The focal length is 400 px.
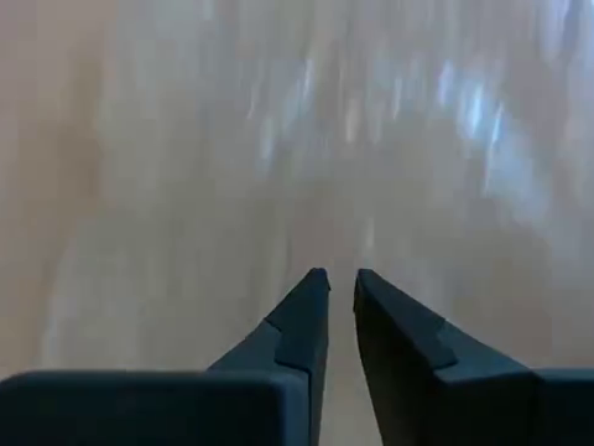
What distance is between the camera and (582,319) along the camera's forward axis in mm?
102

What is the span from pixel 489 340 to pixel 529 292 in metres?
0.016

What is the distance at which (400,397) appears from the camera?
7.1 centimetres

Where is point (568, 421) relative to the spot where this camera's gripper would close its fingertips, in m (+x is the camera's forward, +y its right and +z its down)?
(-0.073, 0.010, 0.000)

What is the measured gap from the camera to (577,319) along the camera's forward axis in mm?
102

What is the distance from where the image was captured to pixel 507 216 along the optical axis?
104 millimetres

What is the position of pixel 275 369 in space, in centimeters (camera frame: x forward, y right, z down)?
(5.8, -0.3, 2.1)

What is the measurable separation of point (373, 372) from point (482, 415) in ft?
0.146

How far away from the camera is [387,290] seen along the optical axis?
90 millimetres

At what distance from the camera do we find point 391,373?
75 millimetres

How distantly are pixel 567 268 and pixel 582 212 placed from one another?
0.051 feet

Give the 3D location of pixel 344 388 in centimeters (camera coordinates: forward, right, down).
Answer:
(10.3, 1.2, 4.3)

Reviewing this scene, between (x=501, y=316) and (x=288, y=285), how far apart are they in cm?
5.7

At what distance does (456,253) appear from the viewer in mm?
104

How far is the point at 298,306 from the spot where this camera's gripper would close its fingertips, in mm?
31

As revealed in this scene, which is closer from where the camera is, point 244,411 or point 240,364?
point 244,411

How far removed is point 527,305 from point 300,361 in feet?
0.243

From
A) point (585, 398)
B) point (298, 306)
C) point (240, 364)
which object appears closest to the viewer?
point (585, 398)

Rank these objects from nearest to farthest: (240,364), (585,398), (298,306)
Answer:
1. (585,398)
2. (240,364)
3. (298,306)

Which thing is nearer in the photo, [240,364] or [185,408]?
[185,408]

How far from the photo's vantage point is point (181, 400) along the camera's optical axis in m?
0.036

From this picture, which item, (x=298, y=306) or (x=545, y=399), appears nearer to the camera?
(x=545, y=399)

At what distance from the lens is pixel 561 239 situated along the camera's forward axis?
104mm

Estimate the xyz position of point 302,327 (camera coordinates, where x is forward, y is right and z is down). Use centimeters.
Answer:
(7.2, 0.1, 1.9)

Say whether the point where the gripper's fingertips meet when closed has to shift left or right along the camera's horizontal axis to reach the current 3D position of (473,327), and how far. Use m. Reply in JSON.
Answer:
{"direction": "right", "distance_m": 0.031}
